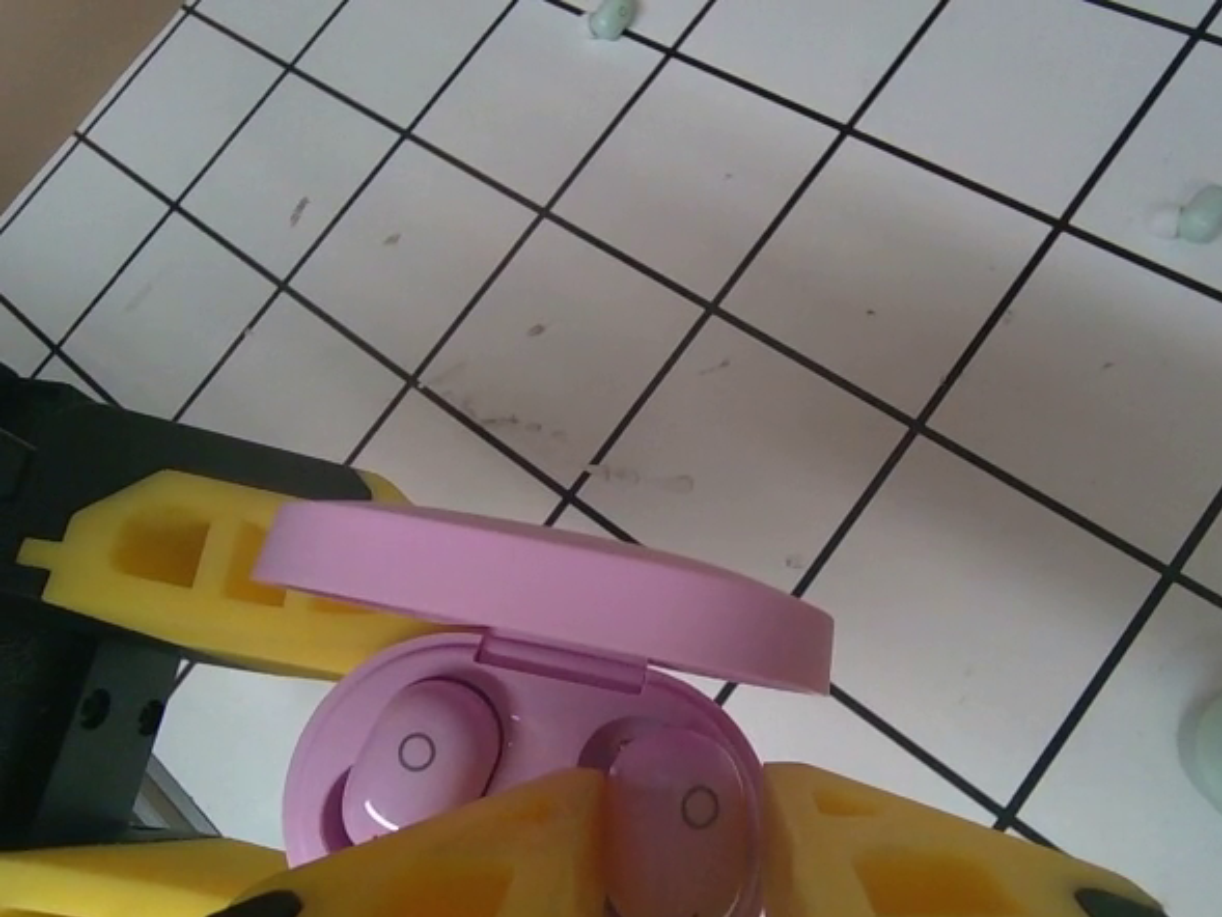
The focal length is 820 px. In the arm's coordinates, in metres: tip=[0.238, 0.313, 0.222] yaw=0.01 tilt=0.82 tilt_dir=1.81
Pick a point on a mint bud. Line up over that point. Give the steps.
Mint bud: at (1198, 212)
Where the gripper would land: (681, 809)
Error right in the picture ≈ 0.154 m
Error up in the picture ≈ 0.199 m
Picture right, in the arm's axes = (cos(yaw), sin(yaw)) = (cos(0.01), sin(0.01)) = (1.000, 0.010)
Picture up, in the arm's axes = (-sin(yaw), cos(yaw)) = (-0.010, 1.000)
Move = error right × picture right + error up × picture up = 0.154 × (1.000, 0.010) + 0.199 × (-0.010, 1.000) = (0.152, 0.201) m
Goal = tip + move = (0.238, 0.313) + (0.152, 0.201) = (0.390, 0.514) m
Length of the move = √(0.152² + 0.201²) = 0.252 m
Already lined up (within 0.02 m)? 0.252 ≥ 0.02, so no
